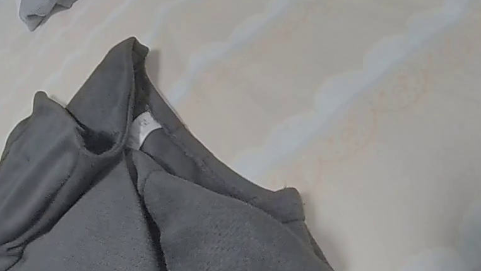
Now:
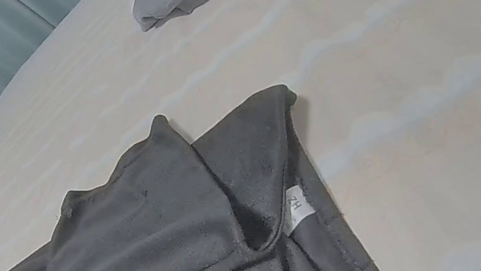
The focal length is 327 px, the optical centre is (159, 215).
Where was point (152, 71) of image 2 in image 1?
[36, 61]
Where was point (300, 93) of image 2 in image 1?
[152, 46]
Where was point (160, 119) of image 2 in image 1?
[40, 94]
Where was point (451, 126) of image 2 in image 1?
[269, 36]
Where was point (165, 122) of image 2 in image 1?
[45, 96]
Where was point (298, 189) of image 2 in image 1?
[147, 114]
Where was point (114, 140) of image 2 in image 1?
[5, 128]
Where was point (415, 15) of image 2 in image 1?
out of view
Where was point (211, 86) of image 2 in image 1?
[82, 60]
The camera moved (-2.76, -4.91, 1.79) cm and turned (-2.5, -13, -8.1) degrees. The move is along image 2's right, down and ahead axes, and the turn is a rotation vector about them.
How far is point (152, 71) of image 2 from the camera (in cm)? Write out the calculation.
In image 1: (36, 61)
Lens distortion: too large to triangulate
Depth: about 33.6 cm
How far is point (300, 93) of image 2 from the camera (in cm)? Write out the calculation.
In image 1: (152, 46)
Lens distortion: too large to triangulate
Depth: about 18.5 cm
